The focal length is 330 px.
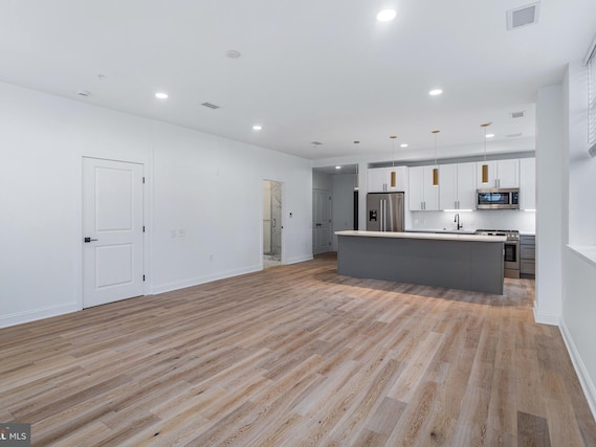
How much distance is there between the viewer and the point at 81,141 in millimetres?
4489

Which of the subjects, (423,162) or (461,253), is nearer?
(461,253)

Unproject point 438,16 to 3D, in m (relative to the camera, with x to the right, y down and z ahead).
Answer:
(1.08, -1.59, 2.56)

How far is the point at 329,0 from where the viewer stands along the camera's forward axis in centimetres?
237

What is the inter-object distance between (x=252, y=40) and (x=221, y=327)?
3.00 m

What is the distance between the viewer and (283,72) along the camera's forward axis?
3.59 metres

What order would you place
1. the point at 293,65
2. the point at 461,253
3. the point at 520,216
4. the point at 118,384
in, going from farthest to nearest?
the point at 520,216
the point at 461,253
the point at 293,65
the point at 118,384

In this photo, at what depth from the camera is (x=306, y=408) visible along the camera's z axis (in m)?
2.24

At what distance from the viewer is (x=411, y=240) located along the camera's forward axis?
20.2 ft

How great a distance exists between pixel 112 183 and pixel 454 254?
5604mm

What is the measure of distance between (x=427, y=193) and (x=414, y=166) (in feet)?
2.53

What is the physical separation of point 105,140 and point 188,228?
194cm

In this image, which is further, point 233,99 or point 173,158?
point 173,158

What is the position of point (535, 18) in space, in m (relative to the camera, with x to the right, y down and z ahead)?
(1.83, -1.58, 2.58)

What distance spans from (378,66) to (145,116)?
3700mm

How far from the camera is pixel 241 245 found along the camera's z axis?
716 centimetres

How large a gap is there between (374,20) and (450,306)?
3771 millimetres

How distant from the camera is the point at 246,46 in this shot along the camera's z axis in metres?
3.01

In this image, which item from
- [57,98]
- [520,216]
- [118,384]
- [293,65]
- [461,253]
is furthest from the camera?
[520,216]

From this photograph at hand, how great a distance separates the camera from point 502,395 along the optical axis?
7.90 feet

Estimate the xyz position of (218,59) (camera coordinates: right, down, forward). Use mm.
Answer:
(-790, -1631, 3272)

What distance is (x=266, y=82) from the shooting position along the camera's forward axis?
3.85 m

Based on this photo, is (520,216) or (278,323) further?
(520,216)
